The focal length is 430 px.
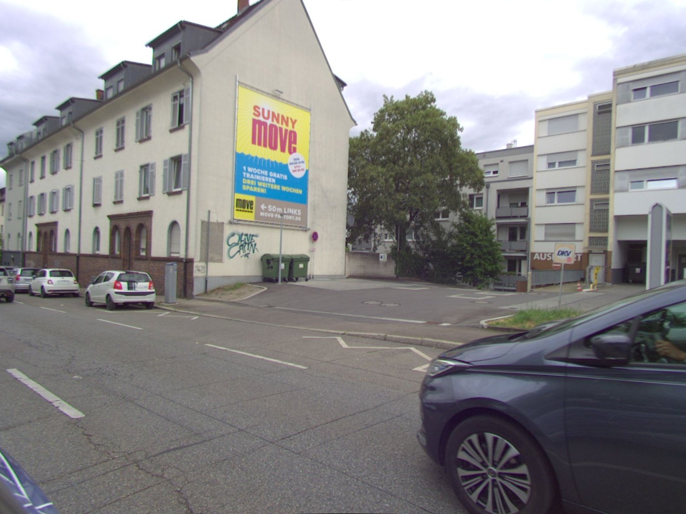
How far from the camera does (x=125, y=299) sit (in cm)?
1575

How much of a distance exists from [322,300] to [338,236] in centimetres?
990

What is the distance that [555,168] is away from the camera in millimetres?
32722

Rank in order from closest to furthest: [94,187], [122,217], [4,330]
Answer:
[4,330] < [122,217] < [94,187]

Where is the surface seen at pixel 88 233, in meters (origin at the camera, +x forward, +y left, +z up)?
(29.05, 17.18, 1.52)

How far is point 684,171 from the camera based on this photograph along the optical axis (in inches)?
946

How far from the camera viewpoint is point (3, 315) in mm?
14215

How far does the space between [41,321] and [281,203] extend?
12754 millimetres

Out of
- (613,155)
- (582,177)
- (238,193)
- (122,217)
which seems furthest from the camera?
(582,177)

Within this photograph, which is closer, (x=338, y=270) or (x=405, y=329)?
(x=405, y=329)

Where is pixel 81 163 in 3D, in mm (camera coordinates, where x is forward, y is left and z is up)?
(30449, 18485, 6399)

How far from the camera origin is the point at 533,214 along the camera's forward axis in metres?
33.6

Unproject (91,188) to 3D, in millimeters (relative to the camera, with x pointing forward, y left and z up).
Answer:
(29006, 16940, 4479)

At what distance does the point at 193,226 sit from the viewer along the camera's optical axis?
1972cm

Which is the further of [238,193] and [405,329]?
[238,193]

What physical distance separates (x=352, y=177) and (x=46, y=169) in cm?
2657

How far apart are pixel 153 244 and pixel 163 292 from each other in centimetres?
277

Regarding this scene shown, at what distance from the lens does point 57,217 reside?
33878mm

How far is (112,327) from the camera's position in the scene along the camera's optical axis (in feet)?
37.0

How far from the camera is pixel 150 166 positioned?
22.8m

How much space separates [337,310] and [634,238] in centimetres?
2217

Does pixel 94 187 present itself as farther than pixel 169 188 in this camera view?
Yes

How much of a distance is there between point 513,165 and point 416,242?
10.8 m
